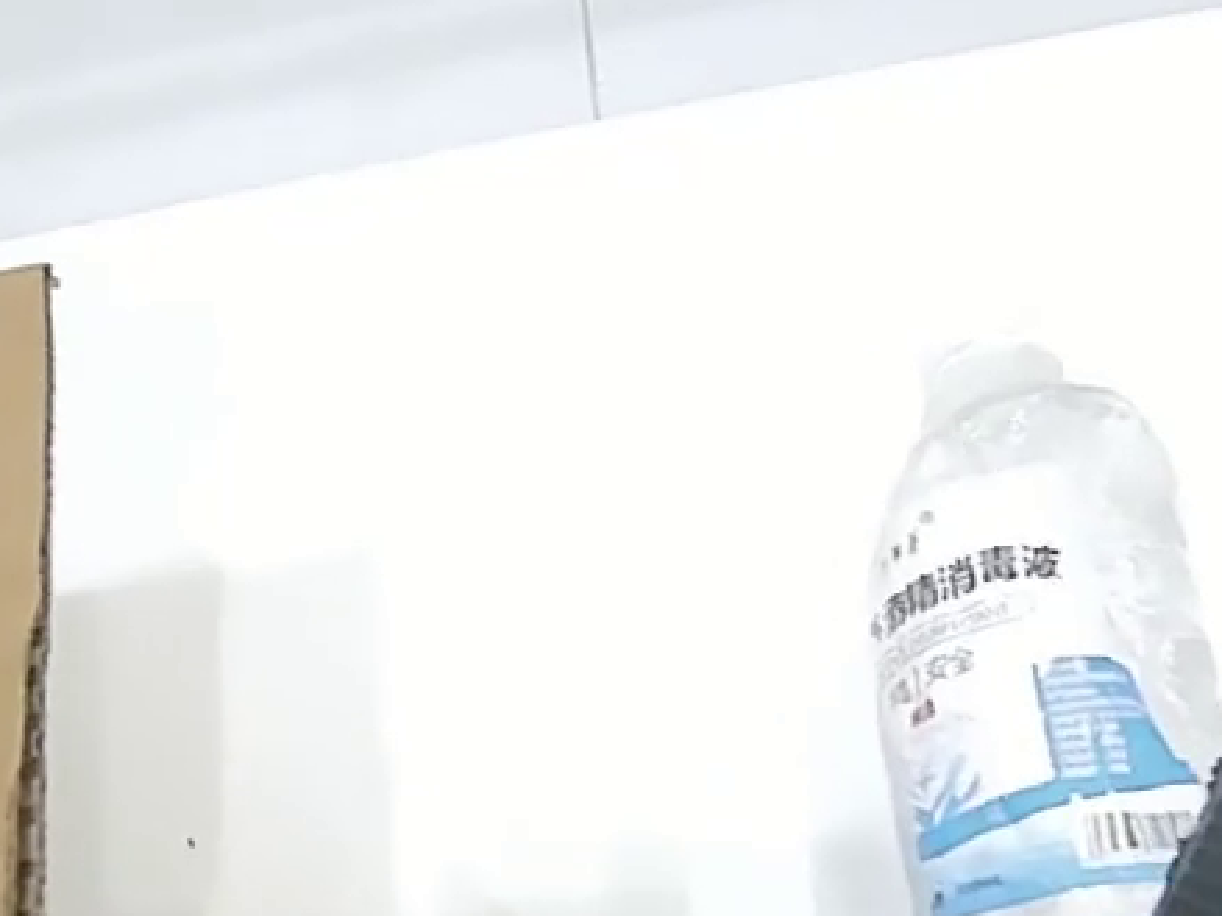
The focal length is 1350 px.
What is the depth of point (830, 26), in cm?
116.5
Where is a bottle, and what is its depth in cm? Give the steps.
Location: (1028, 694)
Edge pixels: (880, 745), (1216, 681)
Span in pixels = √((1216 − 880)² + (745 − 681)²) = 342 px
Actual span ≈ 6.8 cm
Depth = focal length × actual span / span in pixels = 1350 × 6.8 / 342 = 26.8 cm
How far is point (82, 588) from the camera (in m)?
0.37
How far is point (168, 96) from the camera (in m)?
1.28
